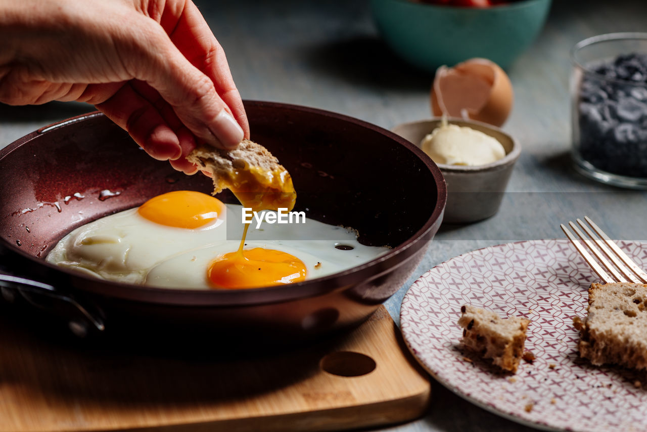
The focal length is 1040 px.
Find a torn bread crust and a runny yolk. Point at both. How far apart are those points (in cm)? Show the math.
Torn bread crust: pixel (247, 174), depth ≈ 46.2 cm
Runny yolk: pixel (255, 268), depth ≈ 45.6 cm
Gap in the image plane ≈ 4.2 cm
Depth gap = 46.2 - 45.6 = 0.6 cm
Distance = sqrt(gap in the image plane^2 + depth gap^2) = sqrt(4.2^2 + 0.6^2) = 4.2 cm
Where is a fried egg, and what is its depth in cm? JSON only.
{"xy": [207, 247], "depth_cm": 48.8}
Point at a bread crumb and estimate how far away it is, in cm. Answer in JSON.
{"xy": [494, 336], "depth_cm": 41.8}
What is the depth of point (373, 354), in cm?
43.1
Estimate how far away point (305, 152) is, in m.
0.535
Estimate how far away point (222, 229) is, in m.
0.509
